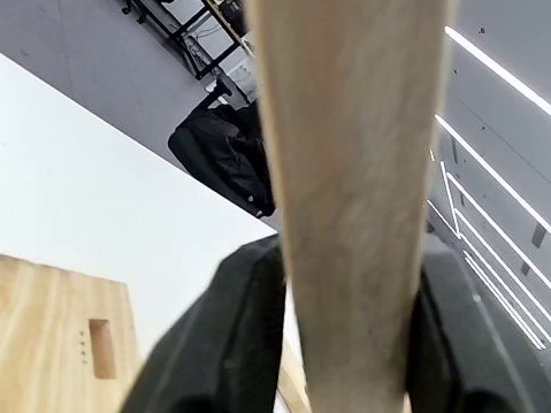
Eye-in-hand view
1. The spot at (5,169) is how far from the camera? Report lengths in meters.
Its depth is about 0.317 meters.
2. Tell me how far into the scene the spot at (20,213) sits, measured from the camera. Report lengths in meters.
0.303 meters or so.
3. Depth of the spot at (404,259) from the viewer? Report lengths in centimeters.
About 5.9 centimeters from the camera.
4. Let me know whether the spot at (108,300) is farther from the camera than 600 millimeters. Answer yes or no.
no
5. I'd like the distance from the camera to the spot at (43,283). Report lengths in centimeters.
22.4 centimeters, roughly.
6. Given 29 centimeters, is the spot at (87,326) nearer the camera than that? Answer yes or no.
yes
